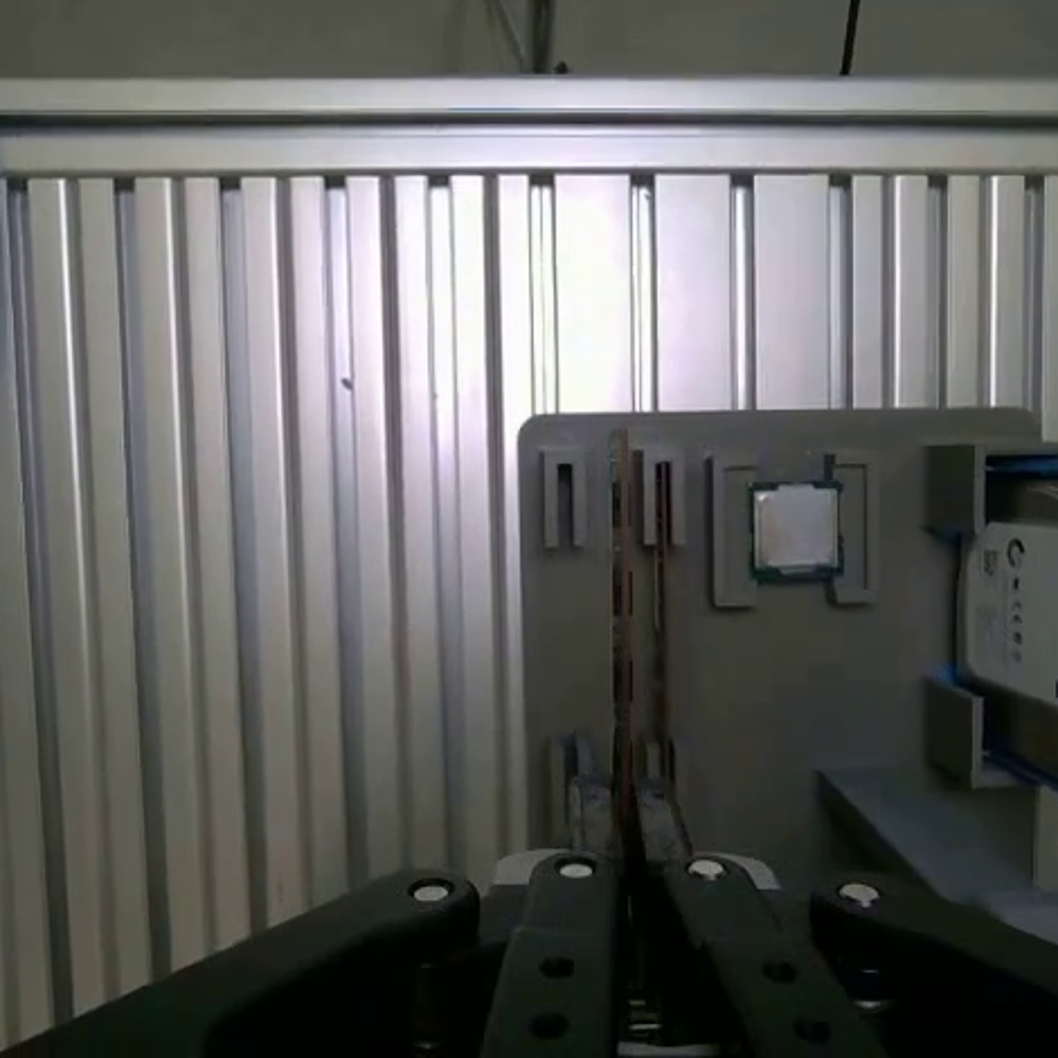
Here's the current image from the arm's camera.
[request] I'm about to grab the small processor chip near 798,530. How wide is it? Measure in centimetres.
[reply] 3.3 centimetres.
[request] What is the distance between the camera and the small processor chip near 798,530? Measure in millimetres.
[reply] 336 millimetres.
